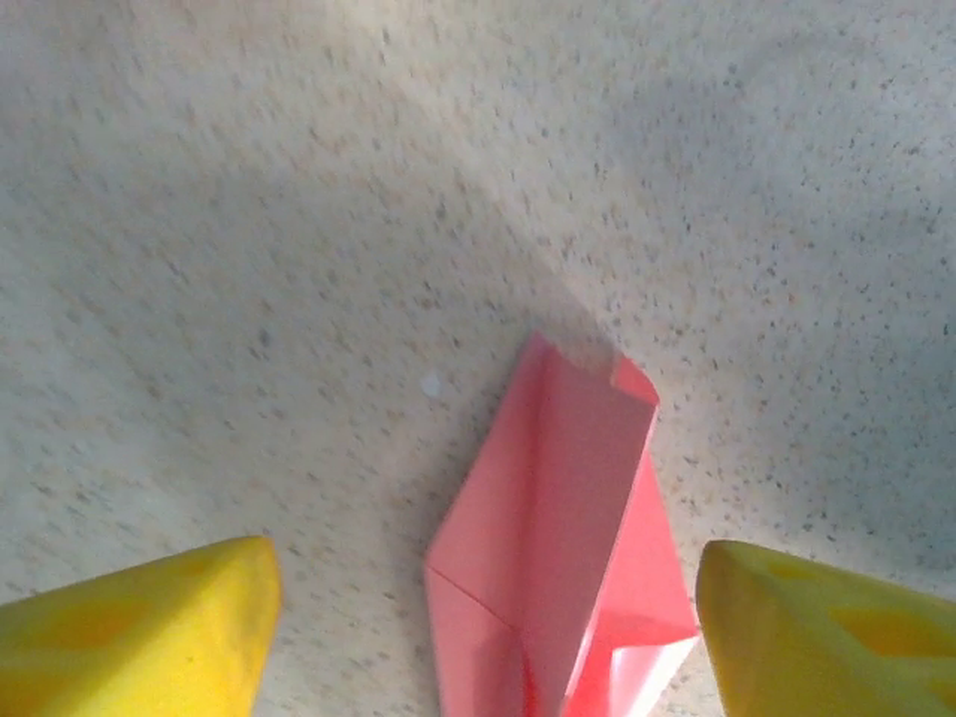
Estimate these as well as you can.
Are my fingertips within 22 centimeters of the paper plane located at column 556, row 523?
Yes.
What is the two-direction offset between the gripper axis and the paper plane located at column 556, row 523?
2.3 centimeters right; 6.4 centimeters down.
